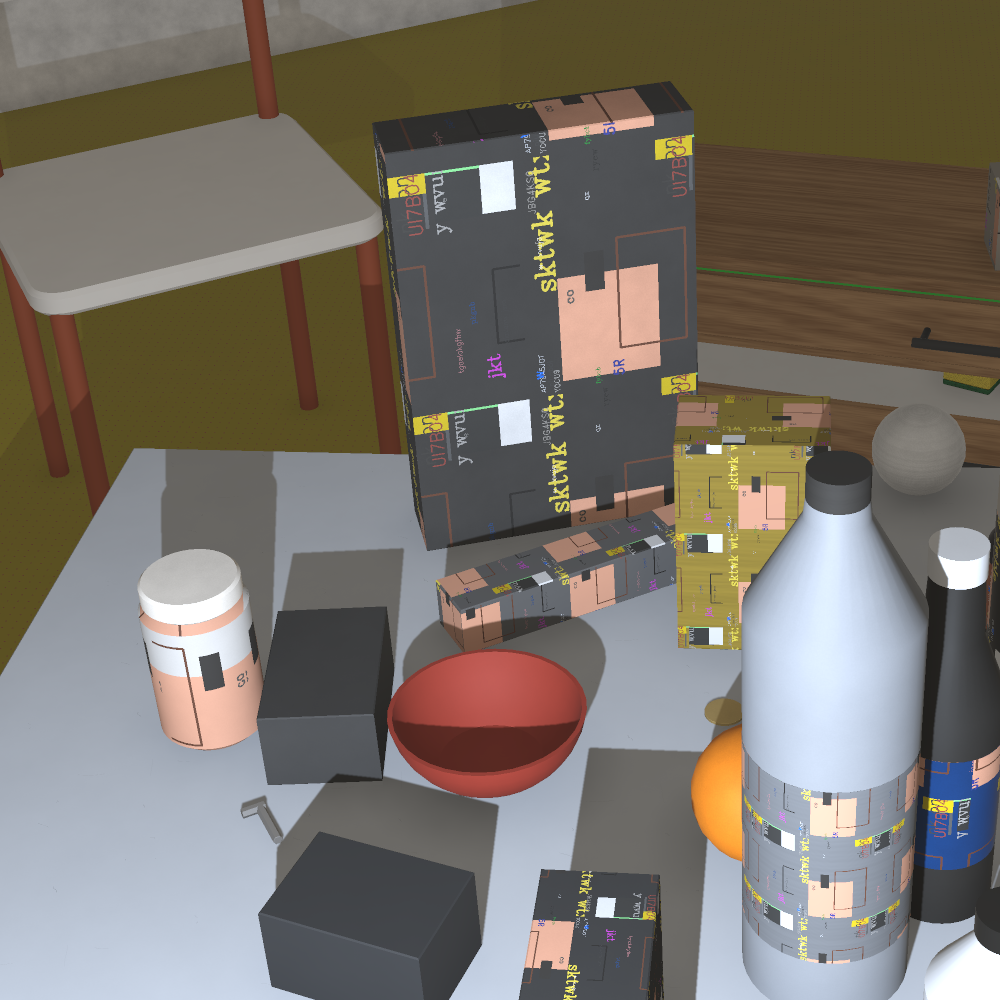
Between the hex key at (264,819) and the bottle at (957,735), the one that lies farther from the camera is the hex key.
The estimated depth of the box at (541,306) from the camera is 132 cm.
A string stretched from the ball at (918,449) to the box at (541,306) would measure 29 cm.
